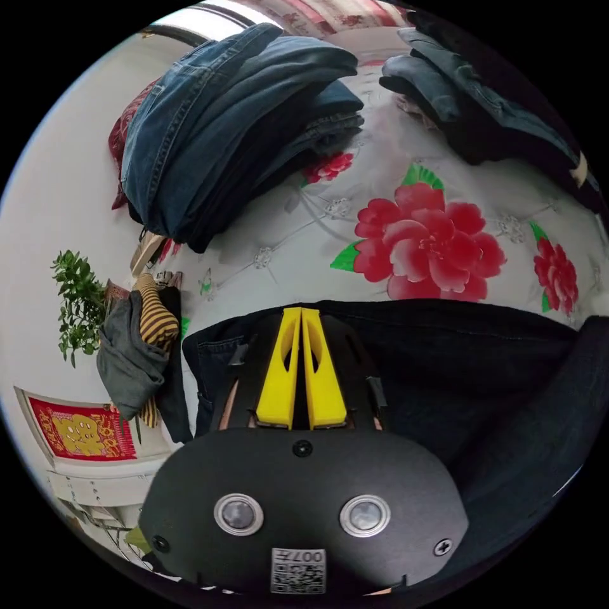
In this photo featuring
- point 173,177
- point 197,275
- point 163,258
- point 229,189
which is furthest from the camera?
point 163,258

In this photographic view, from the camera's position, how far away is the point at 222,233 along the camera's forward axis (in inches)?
12.27

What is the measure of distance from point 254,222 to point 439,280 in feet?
0.892

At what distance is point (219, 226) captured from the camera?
0.267 meters

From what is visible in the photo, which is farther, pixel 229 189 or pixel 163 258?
pixel 163 258

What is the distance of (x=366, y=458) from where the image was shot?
42mm

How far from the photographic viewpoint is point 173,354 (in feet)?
0.976

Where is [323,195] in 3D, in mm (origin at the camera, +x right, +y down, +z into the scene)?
(19, -154, 210)

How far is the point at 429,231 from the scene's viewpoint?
14.1 cm

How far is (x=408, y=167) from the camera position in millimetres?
158

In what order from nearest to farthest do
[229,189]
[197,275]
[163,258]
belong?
[229,189], [197,275], [163,258]

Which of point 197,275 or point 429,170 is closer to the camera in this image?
point 429,170

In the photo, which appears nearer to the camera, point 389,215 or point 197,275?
point 389,215

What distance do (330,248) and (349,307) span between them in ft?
0.239

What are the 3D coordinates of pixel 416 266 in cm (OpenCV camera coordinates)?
(9.9, -3.9, 14.4)

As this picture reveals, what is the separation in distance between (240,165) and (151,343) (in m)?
0.339

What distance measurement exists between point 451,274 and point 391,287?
0.059m

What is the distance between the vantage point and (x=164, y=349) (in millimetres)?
281

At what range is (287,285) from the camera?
0.682 ft

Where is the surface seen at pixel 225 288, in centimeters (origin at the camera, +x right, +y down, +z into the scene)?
(-13.5, -3.3, 26.7)

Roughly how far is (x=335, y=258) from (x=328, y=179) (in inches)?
5.23

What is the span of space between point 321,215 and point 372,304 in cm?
13.0

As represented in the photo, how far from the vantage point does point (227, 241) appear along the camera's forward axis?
0.295 meters
